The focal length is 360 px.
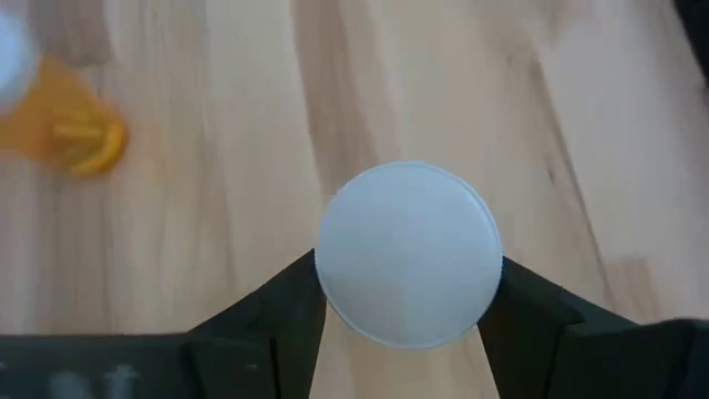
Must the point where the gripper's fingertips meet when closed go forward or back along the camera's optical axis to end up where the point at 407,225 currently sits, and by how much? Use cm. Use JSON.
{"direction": "back", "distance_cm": 2.4}

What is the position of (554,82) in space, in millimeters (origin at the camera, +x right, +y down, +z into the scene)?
(112, -67, 203)

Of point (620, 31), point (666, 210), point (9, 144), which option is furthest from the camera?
point (620, 31)

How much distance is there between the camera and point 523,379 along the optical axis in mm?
72

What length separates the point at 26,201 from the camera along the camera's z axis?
0.561 feet

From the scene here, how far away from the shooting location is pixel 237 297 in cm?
16.8

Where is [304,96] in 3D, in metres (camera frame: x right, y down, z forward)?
(-0.029, -0.055, 0.192)

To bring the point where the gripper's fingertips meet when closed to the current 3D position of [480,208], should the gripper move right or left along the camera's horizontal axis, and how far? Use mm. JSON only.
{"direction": "right", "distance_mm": 18}

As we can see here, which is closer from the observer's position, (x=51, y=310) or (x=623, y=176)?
(x=51, y=310)

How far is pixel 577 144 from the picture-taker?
196mm

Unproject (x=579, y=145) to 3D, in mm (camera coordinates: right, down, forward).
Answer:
(122, -30, 195)

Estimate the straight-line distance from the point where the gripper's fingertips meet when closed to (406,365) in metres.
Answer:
0.083

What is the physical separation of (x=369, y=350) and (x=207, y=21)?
195 mm

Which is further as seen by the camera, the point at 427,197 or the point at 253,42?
the point at 253,42

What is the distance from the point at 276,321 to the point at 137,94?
0.173m

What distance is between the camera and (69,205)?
0.565ft

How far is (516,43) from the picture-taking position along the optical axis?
0.680 ft

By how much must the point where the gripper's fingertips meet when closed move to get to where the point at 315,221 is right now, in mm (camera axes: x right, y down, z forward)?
(-32, -8, 69)

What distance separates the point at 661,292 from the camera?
0.181m

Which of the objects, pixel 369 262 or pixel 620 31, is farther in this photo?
pixel 620 31

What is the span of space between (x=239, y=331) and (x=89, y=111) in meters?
0.131

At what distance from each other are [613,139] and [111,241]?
0.268 meters

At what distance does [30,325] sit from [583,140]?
29.0 centimetres

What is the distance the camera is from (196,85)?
190mm

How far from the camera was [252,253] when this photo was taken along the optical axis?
0.173 m

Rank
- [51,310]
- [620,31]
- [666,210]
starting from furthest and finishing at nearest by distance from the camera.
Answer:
[620,31] → [666,210] → [51,310]

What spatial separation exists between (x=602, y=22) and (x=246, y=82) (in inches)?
8.40
